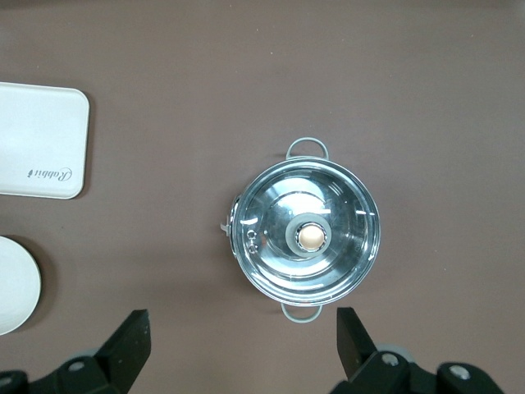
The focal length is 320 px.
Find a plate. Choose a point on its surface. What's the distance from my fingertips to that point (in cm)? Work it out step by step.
Where the fingertips would meet: pixel (243, 313), depth ≈ 16.4 cm
Plate: pixel (20, 283), depth ≈ 62.6 cm
Ahead = object depth - fingertip depth = 62.6 - 16.4 = 46.2 cm
Right of the fingertips ≈ -47.4 cm
Down from the fingertips ≈ 11.0 cm
Distance = √(ahead² + right² + down²) = √(46.2² + (-47.4)² + 11.0²) = 67.1 cm
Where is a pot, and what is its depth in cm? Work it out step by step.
Location: (301, 227)
Edge pixels: (252, 284), (359, 180)
Apparent span = √((359 - 252)² + (284 - 180)²) = 149 px
True span ≈ 23.9 cm
Depth = focal length × true span / apparent span = 320 × 23.9 / 149 = 51.3 cm
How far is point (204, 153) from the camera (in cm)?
64.0
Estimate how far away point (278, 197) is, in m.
0.61
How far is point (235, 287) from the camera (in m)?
0.64
